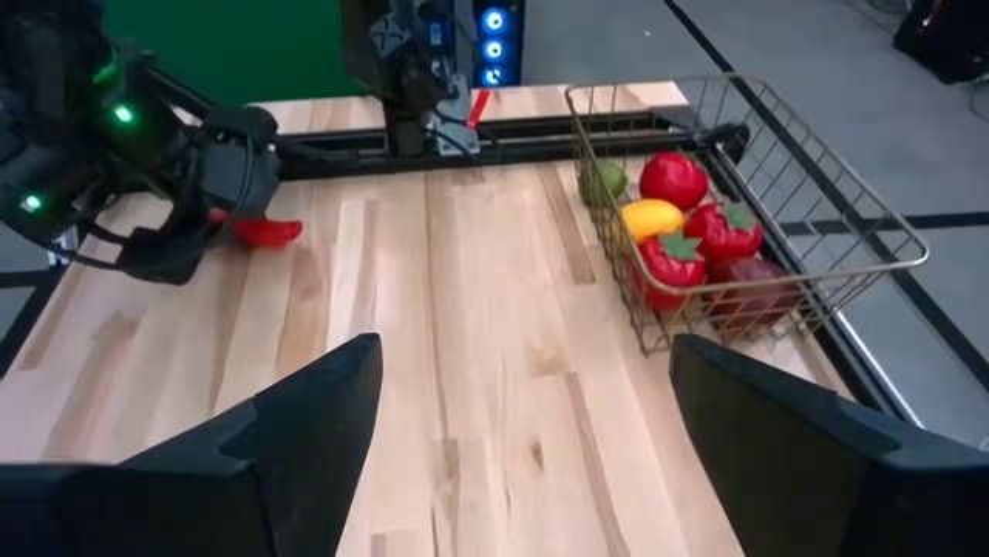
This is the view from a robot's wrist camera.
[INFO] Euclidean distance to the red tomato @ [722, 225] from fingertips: 421 millimeters
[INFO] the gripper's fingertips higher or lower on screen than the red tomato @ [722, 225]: lower
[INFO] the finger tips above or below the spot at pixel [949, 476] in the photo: above
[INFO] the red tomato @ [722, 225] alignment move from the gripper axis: 204 millimeters right / 66 millimeters down
